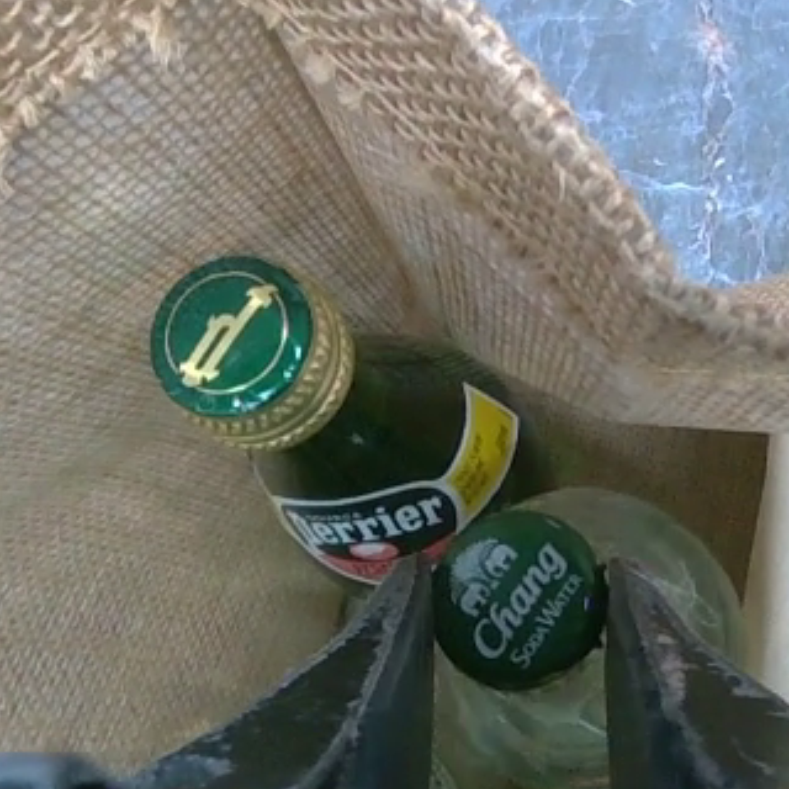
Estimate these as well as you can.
On a slide of this picture viewed from its reverse side, which way from the Perrier bottle at (385, 442) is the green cap at (516, 585), left or right?
left

Sweeping your eyes across the image from left to right, which do you reach first, the Perrier bottle at (385, 442) or the green cap at (516, 585)?
the Perrier bottle

Tearing strips off a print of this image starting at its top, which of the Perrier bottle at (385, 442) or the green cap at (516, 585) is torn away first?
the Perrier bottle

Scanning sideways across the image, starting from which edge, left or right, would the canvas bag at (35, 87) turn up sooner?
left

